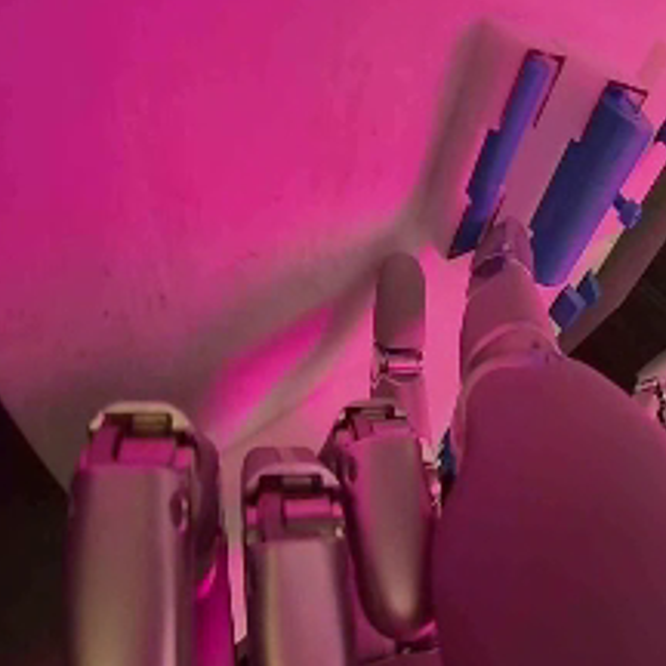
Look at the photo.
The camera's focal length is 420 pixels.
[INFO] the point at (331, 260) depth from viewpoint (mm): 110
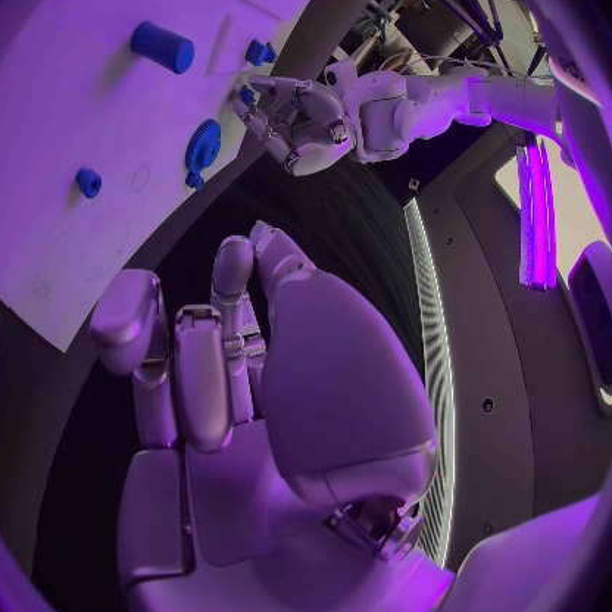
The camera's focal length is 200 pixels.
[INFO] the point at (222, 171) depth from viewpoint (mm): 351
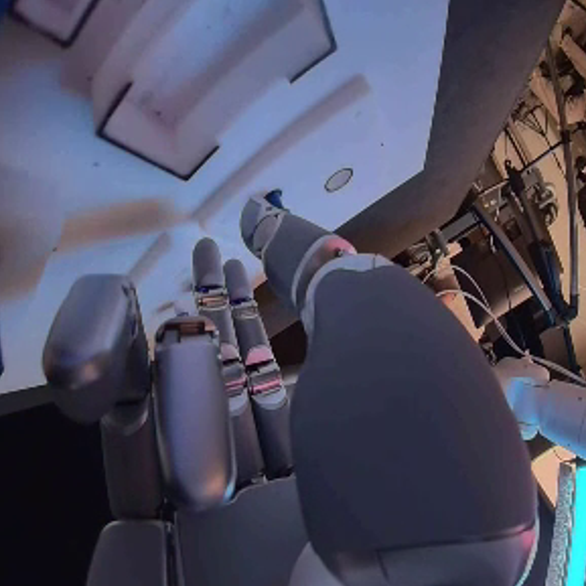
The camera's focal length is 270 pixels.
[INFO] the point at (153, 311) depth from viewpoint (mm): 224
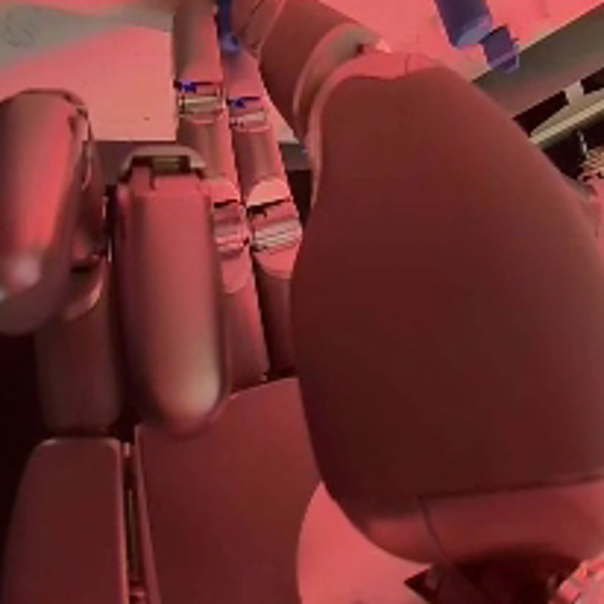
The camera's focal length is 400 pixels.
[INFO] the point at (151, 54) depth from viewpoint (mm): 151
